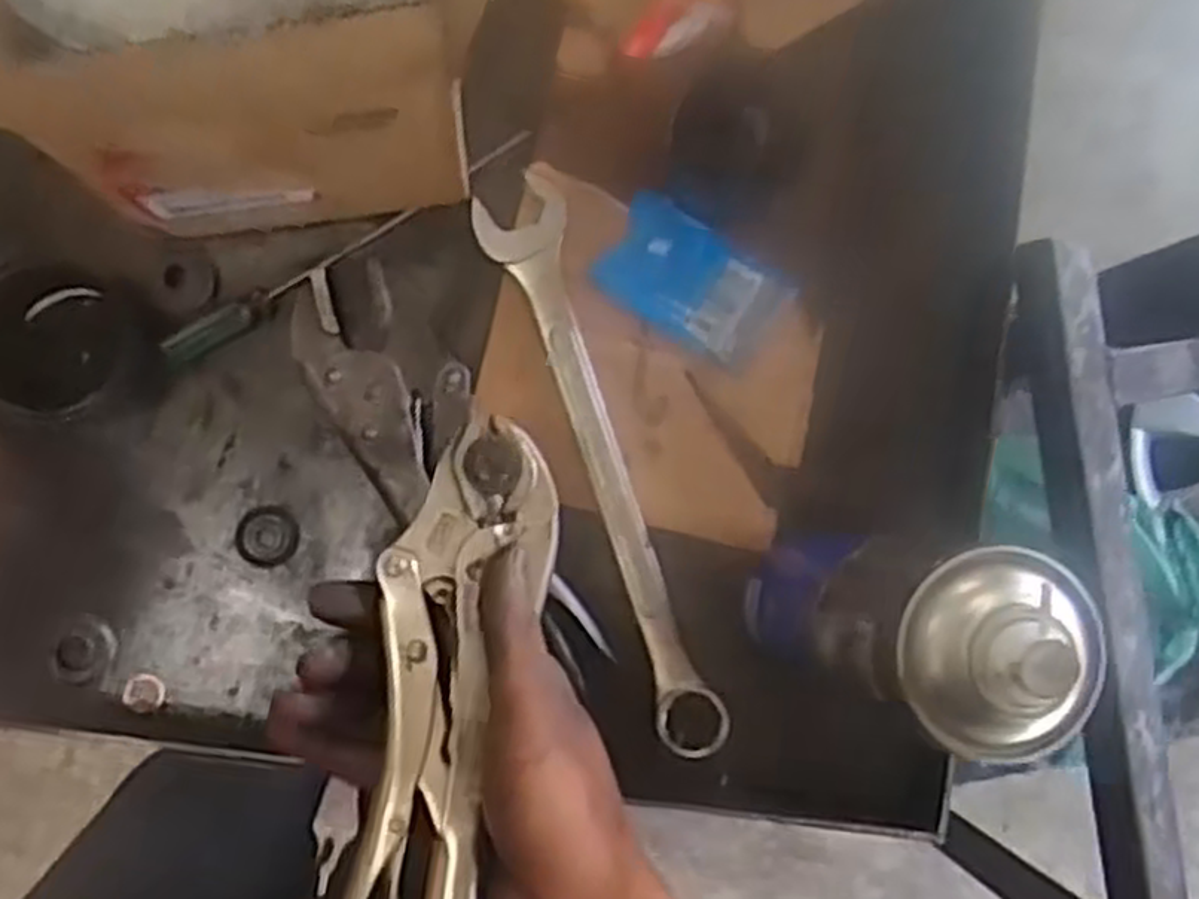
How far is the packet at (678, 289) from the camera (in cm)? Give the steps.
Edges: (621, 236), (760, 335)
Physical size parallel to the image plane ~ 8.0 cm
Size in pixels = sqrt((760 - 621)**2 + (335 - 236)**2) = 171 px
Focal length ~ 1100 px
Distance from the camera = focal length * physical size / size in pixels = 1100 * 8.0 / 171 = 51.5 cm
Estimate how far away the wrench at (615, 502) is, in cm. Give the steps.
Edges: (525, 173), (716, 753)
Physical size parallel to the image plane ~ 27.5 cm
Size in pixels = sqrt((716 - 525)**2 + (753 - 173)**2) = 611 px
Distance from the camera = focal length * physical size / size in pixels = 1100 * 27.5 / 611 = 49.5 cm
